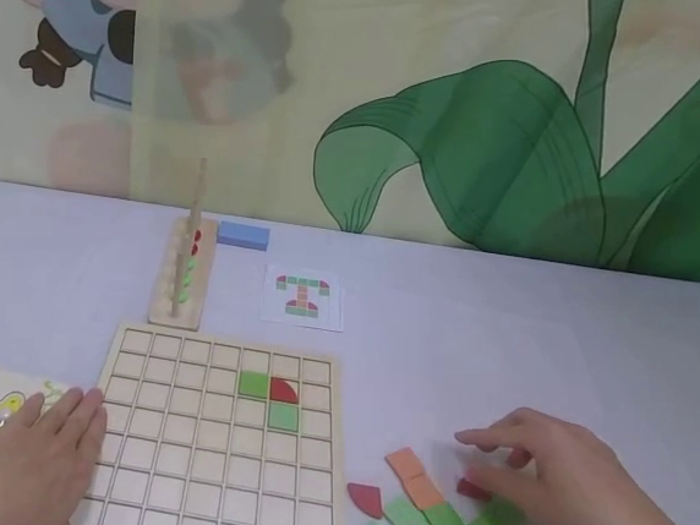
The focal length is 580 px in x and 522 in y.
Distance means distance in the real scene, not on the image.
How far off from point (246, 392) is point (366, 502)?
135mm

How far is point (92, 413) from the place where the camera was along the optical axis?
1.485 ft

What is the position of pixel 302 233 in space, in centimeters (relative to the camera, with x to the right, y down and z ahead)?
(-5.6, -3.9, 71.0)

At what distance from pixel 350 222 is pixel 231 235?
154 mm

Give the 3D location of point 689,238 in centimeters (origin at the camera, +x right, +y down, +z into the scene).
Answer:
(36.8, -3.3, 77.5)

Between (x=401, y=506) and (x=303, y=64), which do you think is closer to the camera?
(x=401, y=506)

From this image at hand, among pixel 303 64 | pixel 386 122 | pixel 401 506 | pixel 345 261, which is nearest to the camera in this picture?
pixel 401 506

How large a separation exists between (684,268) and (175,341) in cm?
61.4

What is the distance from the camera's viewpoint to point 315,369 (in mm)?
572

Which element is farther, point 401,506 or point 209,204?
point 209,204

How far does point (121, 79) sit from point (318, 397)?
1.342 ft

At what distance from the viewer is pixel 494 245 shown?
800 mm

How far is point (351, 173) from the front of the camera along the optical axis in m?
0.684

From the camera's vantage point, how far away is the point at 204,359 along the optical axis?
54.3cm

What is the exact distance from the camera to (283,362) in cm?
56.8

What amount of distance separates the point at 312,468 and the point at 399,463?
7.7cm

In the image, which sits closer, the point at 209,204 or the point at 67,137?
the point at 67,137

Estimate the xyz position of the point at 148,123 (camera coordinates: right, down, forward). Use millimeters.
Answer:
(-221, -173, 609)

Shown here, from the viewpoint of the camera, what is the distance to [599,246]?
0.789m

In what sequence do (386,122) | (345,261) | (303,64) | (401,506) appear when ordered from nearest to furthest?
(401,506) < (303,64) < (386,122) < (345,261)

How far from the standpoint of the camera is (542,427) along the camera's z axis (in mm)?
487

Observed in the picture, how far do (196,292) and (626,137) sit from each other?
1.564 ft

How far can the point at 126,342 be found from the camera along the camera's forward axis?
1.741 feet
